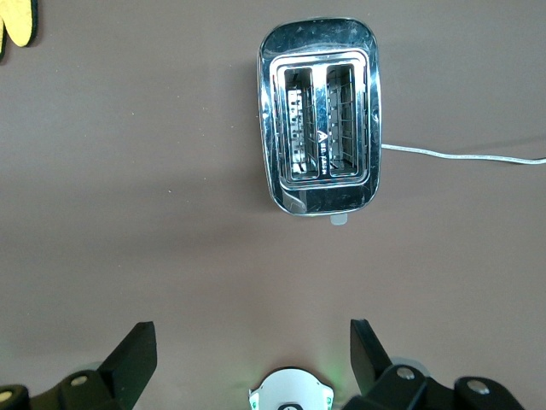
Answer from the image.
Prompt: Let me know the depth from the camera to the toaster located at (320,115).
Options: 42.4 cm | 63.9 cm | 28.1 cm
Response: 42.4 cm

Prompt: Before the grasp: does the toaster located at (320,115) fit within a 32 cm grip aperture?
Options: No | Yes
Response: Yes

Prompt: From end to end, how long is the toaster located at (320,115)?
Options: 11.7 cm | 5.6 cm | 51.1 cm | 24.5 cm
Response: 24.5 cm

